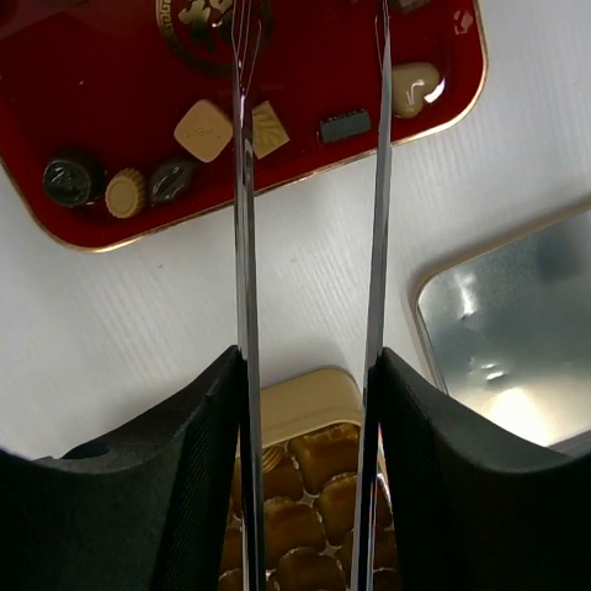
Input: If this photo were mirrored horizontally, on which side of the cream heart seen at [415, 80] would the gripper appear, right or left?
Output: right
Input: On a round trip from its current spot to the cream heart and back, does the gripper's outbound leg head left in the camera view?
Output: no
